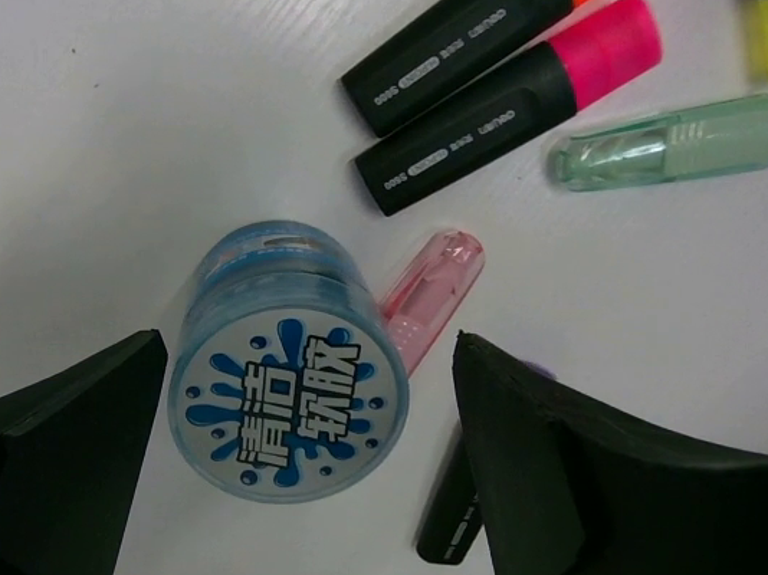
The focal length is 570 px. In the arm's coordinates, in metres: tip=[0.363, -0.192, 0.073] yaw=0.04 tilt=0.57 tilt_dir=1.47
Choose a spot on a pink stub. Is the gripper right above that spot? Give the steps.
Pink stub: at (613, 45)
Spot straight below the gripper: (303, 345)
Offset right in the image ~ 0.104 m
Offset up in the image ~ 0.079 m
Image right, in the arm's axes = (cos(yaw), sin(yaw)) = (cos(0.04), sin(0.04)) = (0.999, 0.040)
Image up, in the arm's axes = (-sin(yaw), cos(yaw)) = (-0.040, 0.999)
Move = offset right * image right + offset up * image up = 0.104 * (0.999, 0.040) + 0.079 * (-0.040, 0.999) = (0.101, 0.083) m
New position = tip + move = (0.363, -0.192) + (0.101, 0.083) = (0.464, -0.109) m
Distance to move = sqrt(0.101**2 + 0.083**2) = 0.131 m
Lined up (within 0.02 m)? 0.131 >= 0.02, so no
